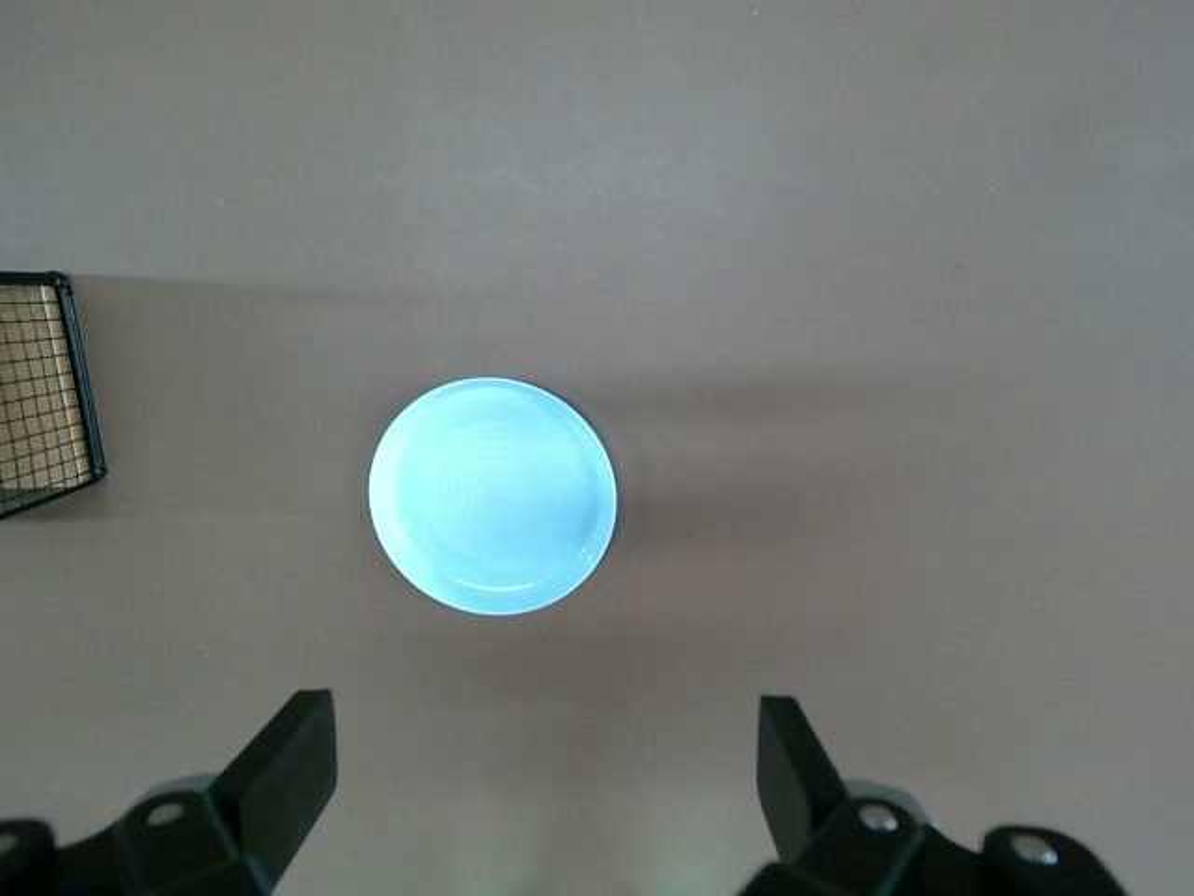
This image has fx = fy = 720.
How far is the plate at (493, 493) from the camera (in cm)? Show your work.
True size ≈ 18.8 cm
Edges: (368, 496), (616, 496)
Size in pixels = 616 - 368 = 248 px
Depth = focal length × true size / size in pixels = 720 × 18.8 / 248 = 54.6 cm
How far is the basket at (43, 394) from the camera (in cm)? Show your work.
True size ≈ 16.5 cm
Edges: (53, 271), (53, 499)
Size in pixels = 499 - 271 = 228 px
Depth = focal length × true size / size in pixels = 720 × 16.5 / 228 = 52.1 cm
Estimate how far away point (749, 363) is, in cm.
52.5
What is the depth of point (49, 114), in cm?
50.0
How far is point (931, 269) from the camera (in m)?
0.505
